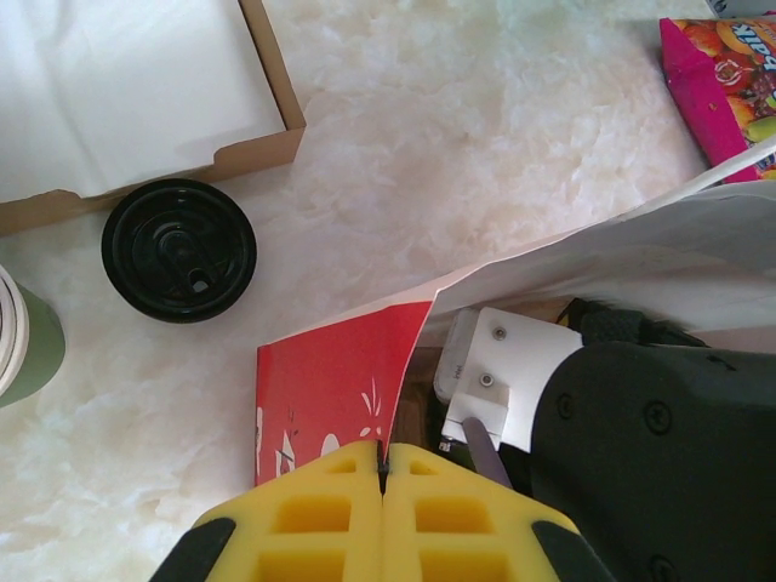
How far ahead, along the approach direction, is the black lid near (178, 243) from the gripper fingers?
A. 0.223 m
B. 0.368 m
A
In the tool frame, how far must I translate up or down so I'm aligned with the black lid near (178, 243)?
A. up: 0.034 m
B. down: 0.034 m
B
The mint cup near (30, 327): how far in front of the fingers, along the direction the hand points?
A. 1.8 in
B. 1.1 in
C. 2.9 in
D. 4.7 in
D
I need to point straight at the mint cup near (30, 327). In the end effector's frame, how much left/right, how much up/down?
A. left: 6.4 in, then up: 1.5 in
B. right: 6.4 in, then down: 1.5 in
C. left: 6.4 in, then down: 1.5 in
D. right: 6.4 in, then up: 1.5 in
C
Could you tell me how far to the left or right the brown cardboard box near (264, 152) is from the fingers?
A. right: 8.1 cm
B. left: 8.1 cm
B
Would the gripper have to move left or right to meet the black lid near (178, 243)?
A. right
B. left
B
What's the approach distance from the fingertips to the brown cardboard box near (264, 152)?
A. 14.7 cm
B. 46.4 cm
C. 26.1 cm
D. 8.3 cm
C
